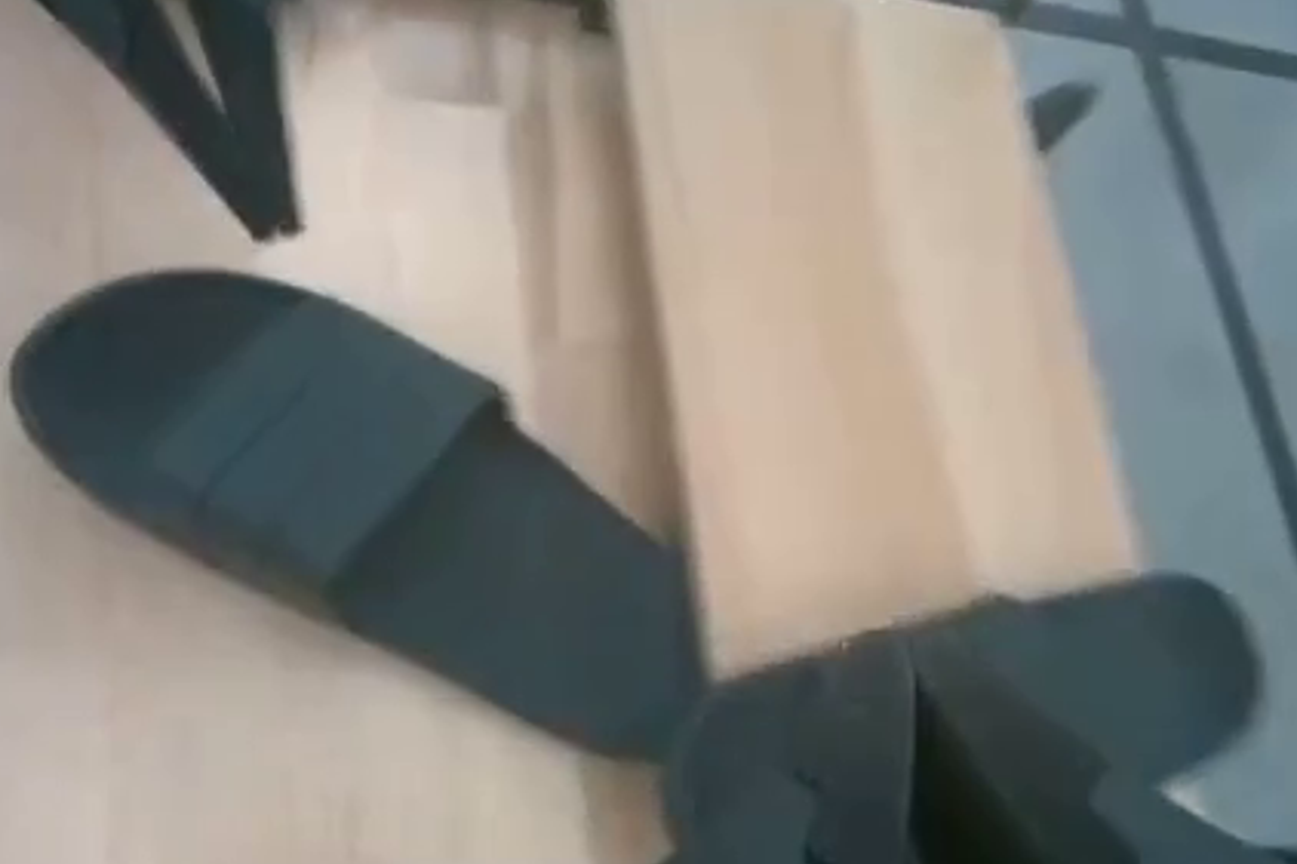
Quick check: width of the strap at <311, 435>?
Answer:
About 0.079 meters
